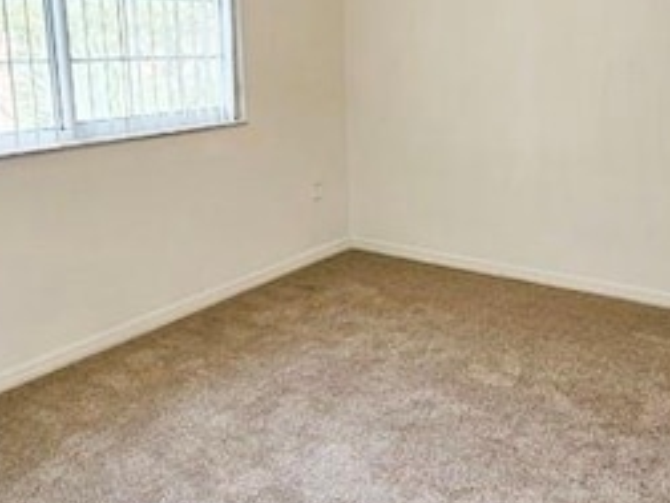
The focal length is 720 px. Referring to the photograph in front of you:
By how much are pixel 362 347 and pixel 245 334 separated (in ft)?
1.74

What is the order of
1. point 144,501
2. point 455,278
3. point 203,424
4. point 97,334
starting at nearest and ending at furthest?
point 144,501
point 203,424
point 97,334
point 455,278

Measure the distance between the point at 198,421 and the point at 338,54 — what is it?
2.31 metres

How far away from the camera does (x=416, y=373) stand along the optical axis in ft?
9.15

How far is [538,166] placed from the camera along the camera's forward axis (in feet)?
11.6

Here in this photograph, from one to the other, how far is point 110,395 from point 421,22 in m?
2.35

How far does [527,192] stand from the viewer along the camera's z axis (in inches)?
142

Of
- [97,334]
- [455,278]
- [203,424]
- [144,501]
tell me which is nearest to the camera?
[144,501]

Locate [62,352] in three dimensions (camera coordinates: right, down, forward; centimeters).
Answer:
(-104, 37, 300)

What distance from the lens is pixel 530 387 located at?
264cm

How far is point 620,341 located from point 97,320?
2.16m

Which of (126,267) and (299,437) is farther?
(126,267)

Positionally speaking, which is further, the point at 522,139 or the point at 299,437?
the point at 522,139

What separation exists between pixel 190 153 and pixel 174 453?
1451 mm

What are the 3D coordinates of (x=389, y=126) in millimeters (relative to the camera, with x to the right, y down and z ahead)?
(324, -722, 4030)

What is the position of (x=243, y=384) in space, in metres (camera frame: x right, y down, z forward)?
(-0.32, 0.47, 2.78)

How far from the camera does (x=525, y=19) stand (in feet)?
11.0

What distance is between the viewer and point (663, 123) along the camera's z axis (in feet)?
10.1

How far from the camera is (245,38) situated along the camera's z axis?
3.47m

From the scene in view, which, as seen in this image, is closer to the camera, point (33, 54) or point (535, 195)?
point (33, 54)

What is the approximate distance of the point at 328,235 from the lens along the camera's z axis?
4.25m

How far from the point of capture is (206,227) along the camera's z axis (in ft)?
11.5

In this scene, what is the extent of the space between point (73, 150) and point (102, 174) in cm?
17
